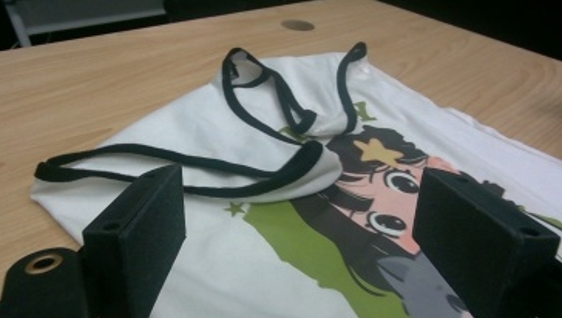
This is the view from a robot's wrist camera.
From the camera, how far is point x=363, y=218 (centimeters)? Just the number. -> 21
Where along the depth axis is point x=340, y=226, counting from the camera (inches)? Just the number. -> 8
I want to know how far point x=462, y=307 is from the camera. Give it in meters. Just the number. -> 0.17
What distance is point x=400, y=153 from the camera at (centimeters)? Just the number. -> 27
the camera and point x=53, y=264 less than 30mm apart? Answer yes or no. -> No
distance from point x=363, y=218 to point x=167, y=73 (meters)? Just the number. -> 0.24
